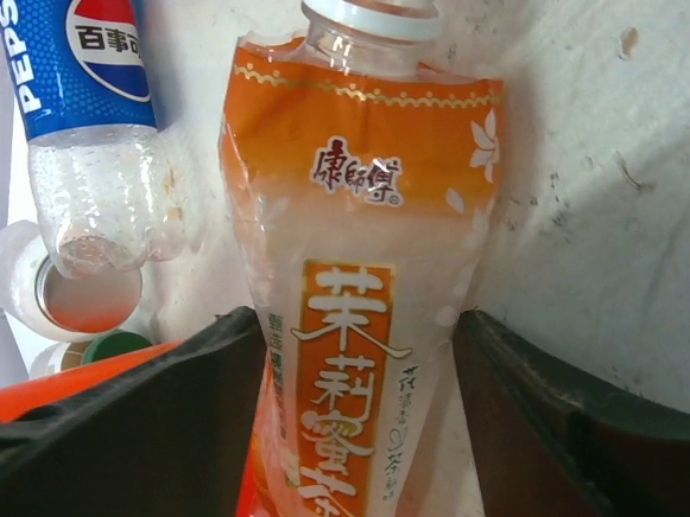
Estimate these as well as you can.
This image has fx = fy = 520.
(1) Check if the spot at pixel (56, 191) is closer to camera than the spot at pixel (182, 479).
Solution: no
(2) Judge whether the spot at pixel (151, 131) lies more than 34 cm away from the camera.
Solution: no
(3) How far away does the spot at pixel (201, 20) sit from the point where this was shot (cm)?
Solution: 22.4 cm
(4) Could you estimate how far the spot at pixel (650, 330) is from the camera (cm)?
Solution: 11.2 cm
(5) what is distance of the spot at pixel (107, 312) to the camera
(Unit: cm)
Solution: 30.4 cm
(6) How far would I have to move to get from the spot at pixel (56, 191) to the spot at pixel (107, 312) in a straight line (cm)?
Solution: 8.8 cm
(7) What's the depth of the spot at pixel (35, 74) in this frame (cm)?
Solution: 22.6 cm
